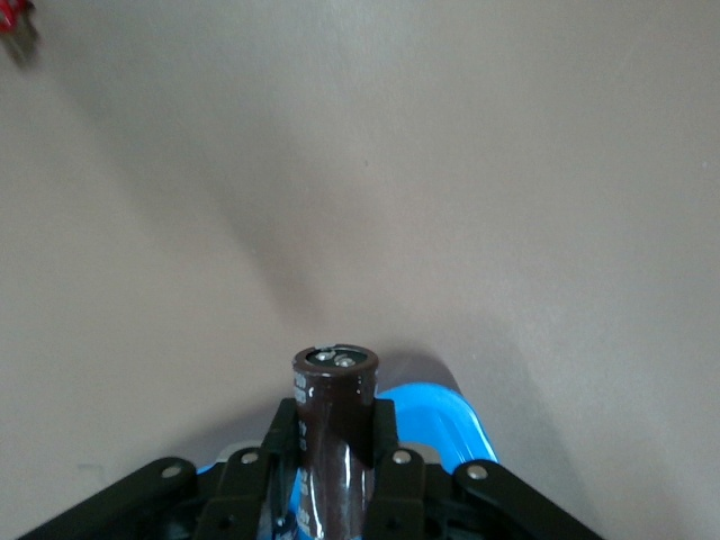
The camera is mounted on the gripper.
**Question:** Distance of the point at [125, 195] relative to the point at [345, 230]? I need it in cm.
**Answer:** About 14 cm

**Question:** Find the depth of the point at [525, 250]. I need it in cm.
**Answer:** About 26 cm

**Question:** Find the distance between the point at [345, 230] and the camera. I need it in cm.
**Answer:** About 27 cm

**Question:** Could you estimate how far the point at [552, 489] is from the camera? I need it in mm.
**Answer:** About 289 mm

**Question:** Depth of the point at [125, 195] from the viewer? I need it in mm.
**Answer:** About 276 mm

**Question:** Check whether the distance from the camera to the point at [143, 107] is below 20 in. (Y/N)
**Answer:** Y

